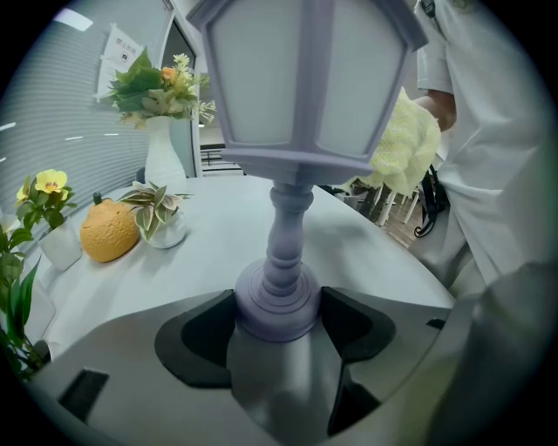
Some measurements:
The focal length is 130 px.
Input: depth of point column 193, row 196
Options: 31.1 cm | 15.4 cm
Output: 31.1 cm
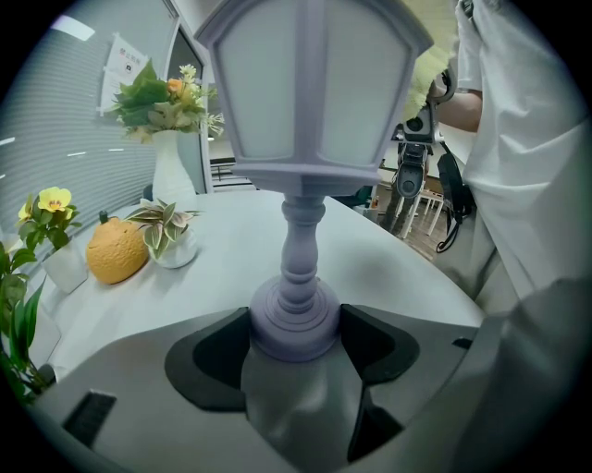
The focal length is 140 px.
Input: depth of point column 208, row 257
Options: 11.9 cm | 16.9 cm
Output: 16.9 cm
